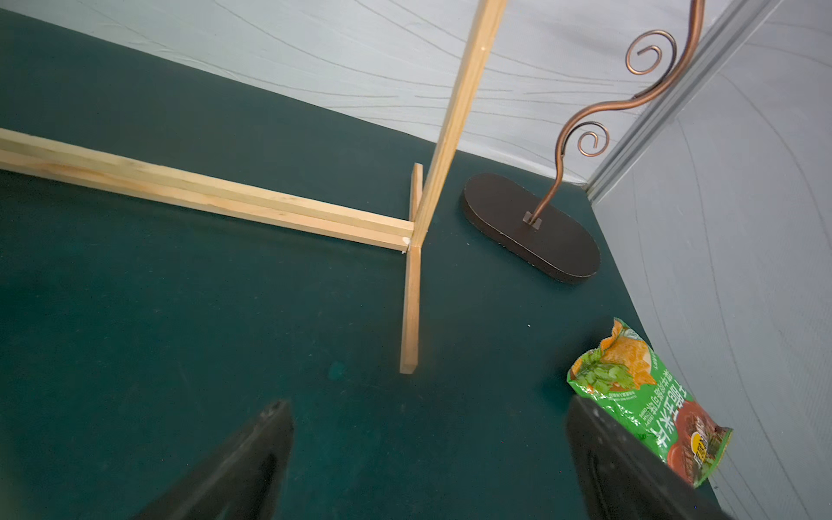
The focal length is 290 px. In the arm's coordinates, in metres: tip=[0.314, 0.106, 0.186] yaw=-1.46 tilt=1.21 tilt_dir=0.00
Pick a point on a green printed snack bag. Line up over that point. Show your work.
Green printed snack bag: at (648, 396)
Going straight down, the gripper lands at: (362, 483)
Gap right in the picture ≈ 0.266 m
Gap up in the picture ≈ 0.070 m
Picture right, in the arm's axes = (cos(yaw), sin(yaw)) = (cos(-1.46), sin(-1.46)) = (0.111, -0.994)
Picture up, in the arm's axes = (-sin(yaw), cos(yaw)) = (0.994, 0.111)
Move = gap right × picture right + gap up × picture up = 0.266 × (0.111, -0.994) + 0.070 × (0.994, 0.111) = (0.099, -0.257) m
Goal = tip + move = (0.314, 0.106) + (0.099, -0.257) = (0.413, -0.151) m
Length of the move = √(0.099² + (-0.257)²) = 0.275 m
Lined up before the move (within 0.02 m)? 0.275 ≥ 0.02, so no
